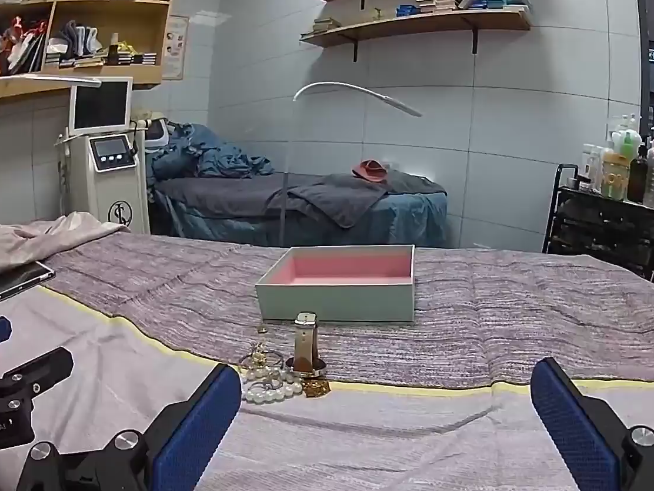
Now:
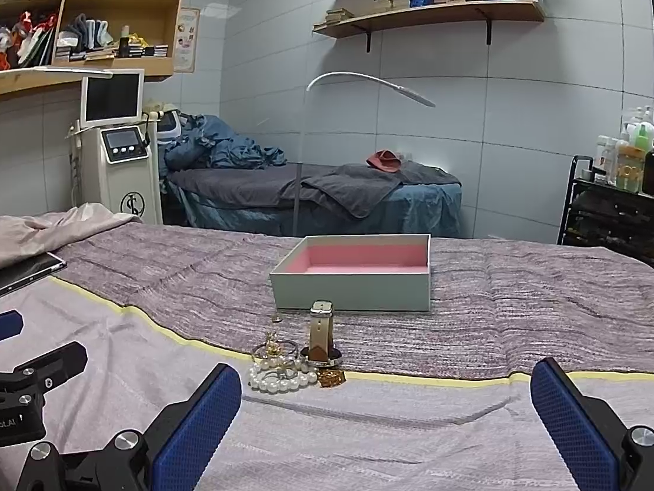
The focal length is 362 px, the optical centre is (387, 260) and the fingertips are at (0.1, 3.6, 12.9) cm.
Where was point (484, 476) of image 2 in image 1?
[467, 483]
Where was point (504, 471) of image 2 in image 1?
[486, 478]
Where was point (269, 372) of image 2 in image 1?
[255, 383]
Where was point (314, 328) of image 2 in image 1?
[298, 339]
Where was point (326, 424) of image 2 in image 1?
[311, 433]
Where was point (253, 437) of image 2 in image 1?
[241, 446]
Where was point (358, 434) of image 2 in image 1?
[343, 443]
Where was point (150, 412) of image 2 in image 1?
[141, 419]
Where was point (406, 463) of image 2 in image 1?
[389, 471]
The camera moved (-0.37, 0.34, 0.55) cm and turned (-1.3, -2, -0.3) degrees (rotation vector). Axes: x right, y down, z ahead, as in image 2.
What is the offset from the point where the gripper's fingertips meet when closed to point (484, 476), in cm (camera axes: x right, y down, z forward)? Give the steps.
Same point in image 1: (467, 483)
Lens distortion: too large to triangulate
Estimated depth ≈ 18.6 cm
Right of the camera ≈ 5.9 cm
Down from the camera ≈ 13.2 cm
From the fingertips = (right, down, depth) - fingertips = (5.9, 13.2, 18.6) - (0.1, 3.6, 12.9) = (5.8, 9.6, 5.7) cm
Between the fingers? no
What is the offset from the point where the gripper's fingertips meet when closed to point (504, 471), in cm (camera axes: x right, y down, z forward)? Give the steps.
Same point in image 1: (486, 478)
Lens distortion: too large to triangulate
Estimated depth ≈ 18.8 cm
Right of the camera ≈ 7.2 cm
Down from the camera ≈ 13.1 cm
From the fingertips = (right, down, depth) - fingertips = (7.2, 13.1, 18.8) - (0.1, 3.6, 12.9) = (7.1, 9.5, 5.9) cm
Between the fingers? no
